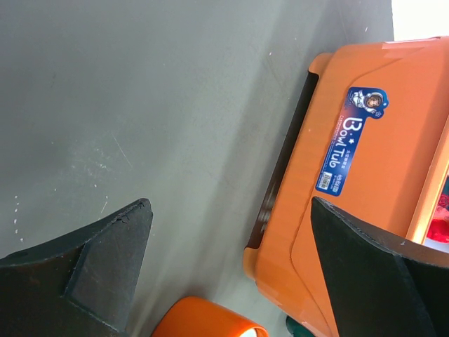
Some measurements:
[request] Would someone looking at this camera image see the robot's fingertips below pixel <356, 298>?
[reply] No.
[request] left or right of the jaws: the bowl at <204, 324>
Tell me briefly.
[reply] The bowl at <204, 324> lies to the gripper's left.
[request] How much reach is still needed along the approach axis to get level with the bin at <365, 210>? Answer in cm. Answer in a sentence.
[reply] Along the gripper's pointing direction, the bin at <365, 210> lies ahead of the fingertips by 5.7 cm.
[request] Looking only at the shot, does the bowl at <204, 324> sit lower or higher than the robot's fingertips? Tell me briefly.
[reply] The bowl at <204, 324> is lower in the shot.
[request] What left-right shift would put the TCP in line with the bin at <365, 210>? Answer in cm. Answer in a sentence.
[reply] Measured left/right from the fingertips, the bin at <365, 210> sits 13.0 cm right.
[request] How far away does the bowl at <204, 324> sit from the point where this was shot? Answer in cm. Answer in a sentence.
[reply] The camera sees the bowl at <204, 324> at a depth of 23.3 cm.
